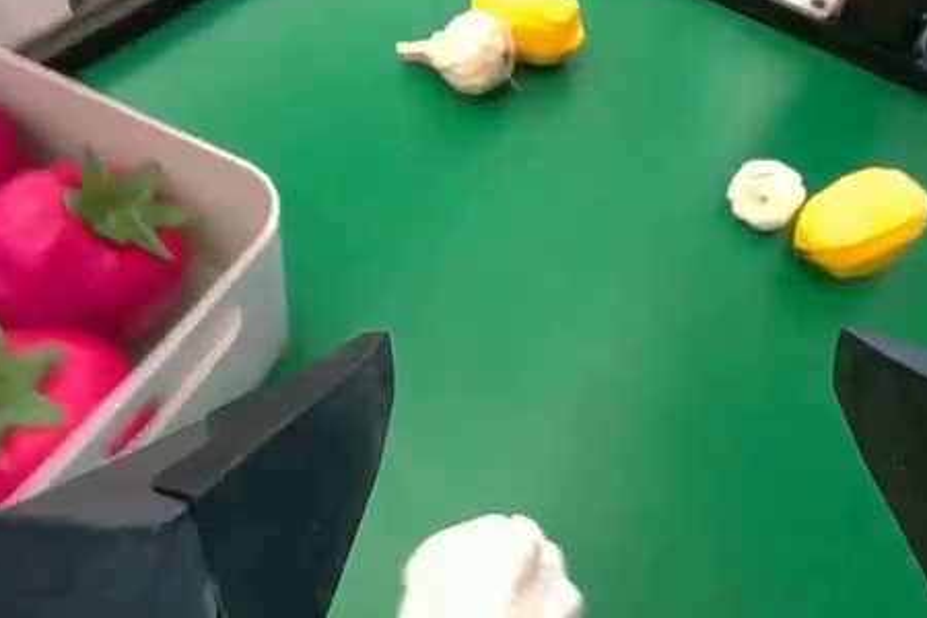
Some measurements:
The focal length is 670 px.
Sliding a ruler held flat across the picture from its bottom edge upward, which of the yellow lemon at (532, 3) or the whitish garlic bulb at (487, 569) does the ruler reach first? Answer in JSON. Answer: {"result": "the whitish garlic bulb"}
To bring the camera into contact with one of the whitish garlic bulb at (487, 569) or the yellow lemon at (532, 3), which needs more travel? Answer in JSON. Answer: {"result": "the yellow lemon"}
